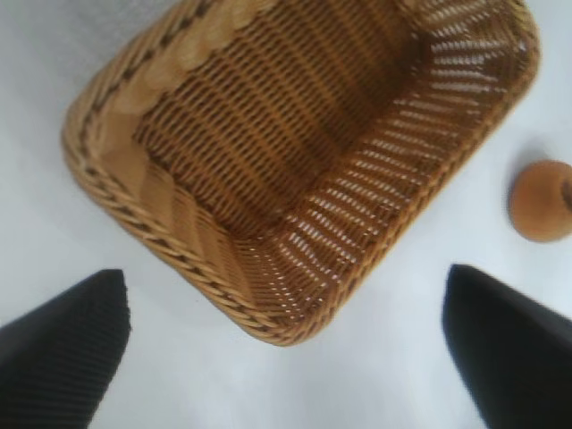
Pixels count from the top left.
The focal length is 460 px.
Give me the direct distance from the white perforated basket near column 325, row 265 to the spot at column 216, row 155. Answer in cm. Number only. White perforated basket not found.
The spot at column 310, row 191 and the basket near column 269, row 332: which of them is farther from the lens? spot at column 310, row 191
